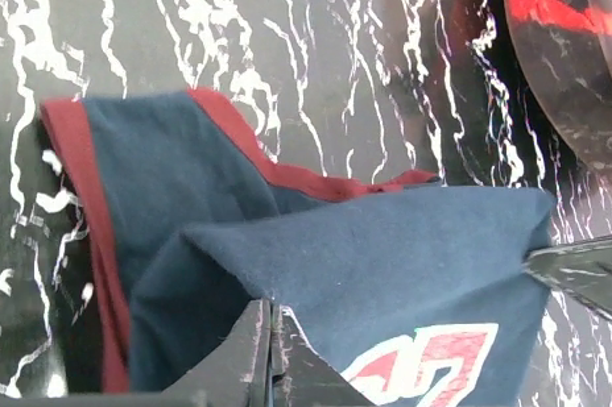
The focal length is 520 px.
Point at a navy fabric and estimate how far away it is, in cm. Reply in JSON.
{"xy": [372, 269], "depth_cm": 21.0}
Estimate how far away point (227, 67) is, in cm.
33.1
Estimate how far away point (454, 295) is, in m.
0.251
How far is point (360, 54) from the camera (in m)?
0.409
